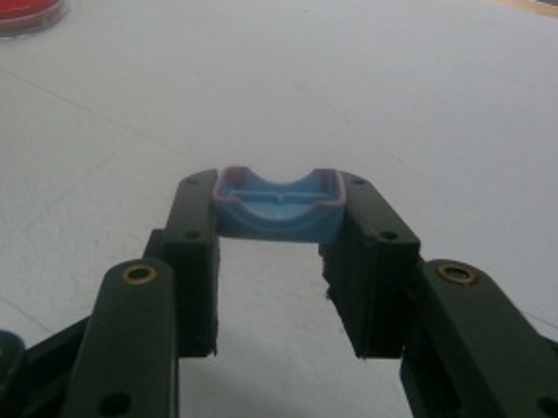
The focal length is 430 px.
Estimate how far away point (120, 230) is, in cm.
16.4
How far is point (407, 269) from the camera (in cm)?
7.1
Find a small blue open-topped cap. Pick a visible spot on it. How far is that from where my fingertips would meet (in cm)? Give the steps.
Where the fingertips would meet: at (266, 206), depth ≈ 11.2 cm
Small blue open-topped cap: at (266, 210), depth ≈ 7.5 cm
Forward = object depth - fingertip depth = 7.5 - 11.2 = -3.7 cm
Right of the fingertips ≈ -0.3 cm
Down from the fingertips ≈ -0.1 cm
Distance = √(forward² + right² + down²) = √((-3.7)² + (-0.3)² + (-0.1)²) = 3.7 cm
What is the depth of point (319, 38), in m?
0.285
